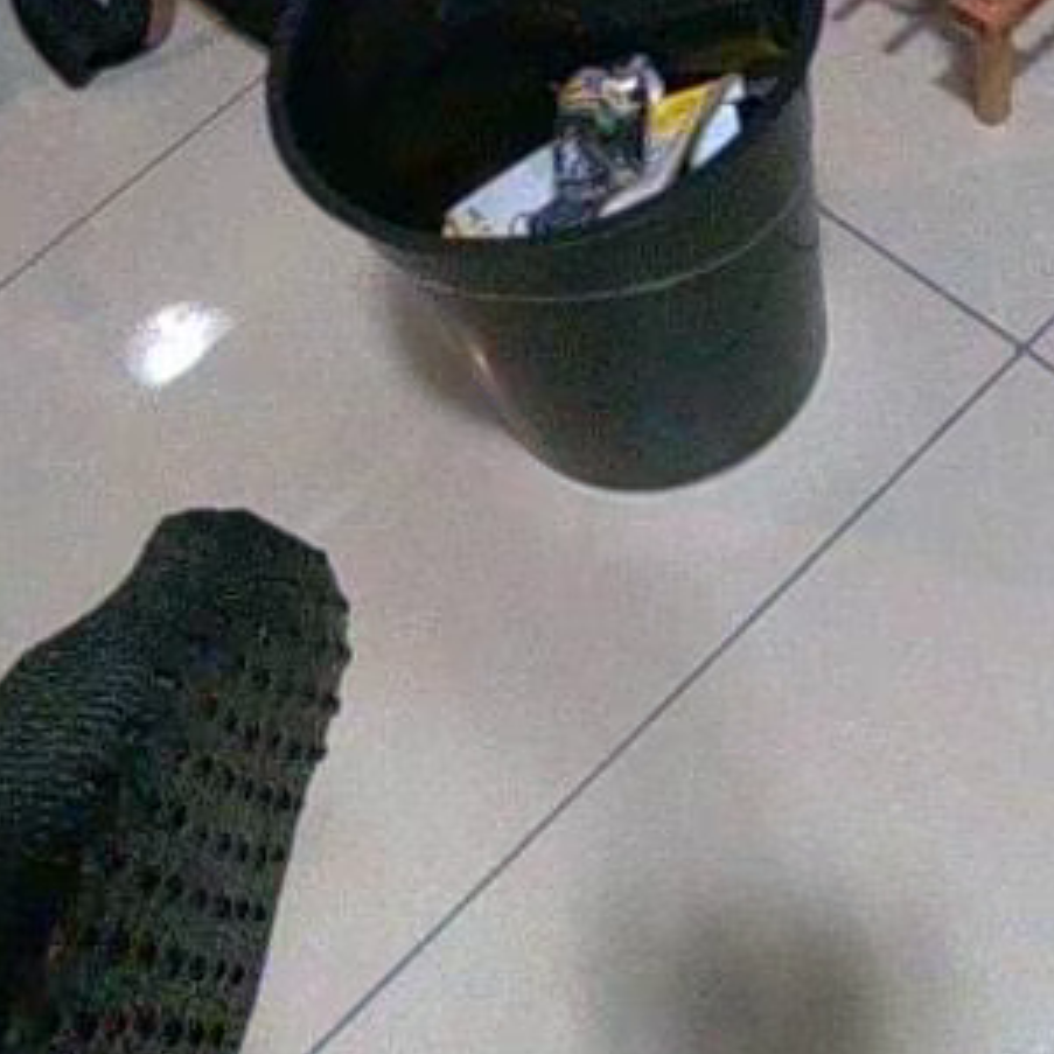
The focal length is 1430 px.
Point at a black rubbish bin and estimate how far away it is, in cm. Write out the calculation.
Location: (646, 344)
Endpoints: (289, 164), (811, 159)
Apparent size = sqrt((811 - 289)^2 + (164 - 159)^2) = 522 px
Actual size ≈ 22.8 cm
Distance = focal length * actual size / apparent size = 1430 * 22.8 / 522 = 62.5 cm
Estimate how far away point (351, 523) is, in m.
0.829
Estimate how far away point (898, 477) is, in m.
0.784
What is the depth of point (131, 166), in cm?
98.9
